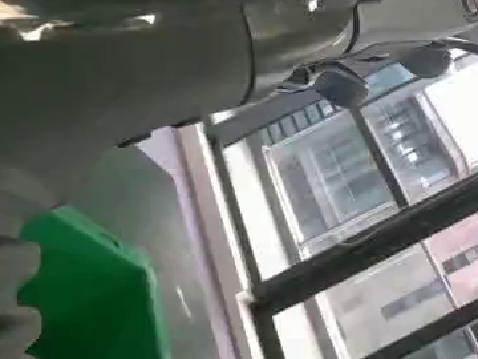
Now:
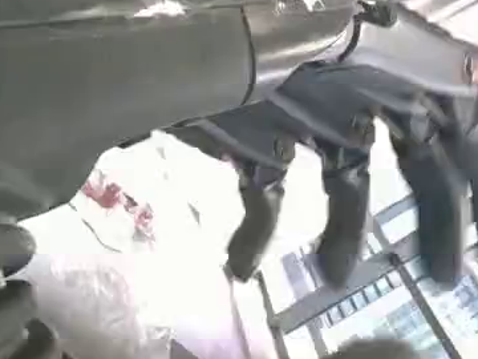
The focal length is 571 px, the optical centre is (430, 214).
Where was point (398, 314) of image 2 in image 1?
[341, 139]
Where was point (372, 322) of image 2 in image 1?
[313, 144]
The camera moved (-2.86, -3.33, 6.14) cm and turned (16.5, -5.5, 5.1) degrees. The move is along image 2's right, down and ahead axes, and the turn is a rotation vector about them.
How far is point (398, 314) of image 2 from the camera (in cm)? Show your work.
Same point in image 1: (341, 139)
Lens distortion: small
Without the rotation = (341, 139) rotated by (-16.5, 5.5, -5.1) degrees = (398, 310)
Parallax in y = 310 - 314 = -4 px, too small to triangulate
Depth by eye ~ 349.4 cm
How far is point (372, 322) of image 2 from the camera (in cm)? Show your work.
Same point in image 1: (313, 144)
Lens distortion: small
Without the rotation = (313, 144) rotated by (-16.5, 5.5, -5.1) degrees = (370, 318)
Parallax in y = 318 - 322 = -4 px, too small to triangulate
Depth by eye ~ 353.5 cm
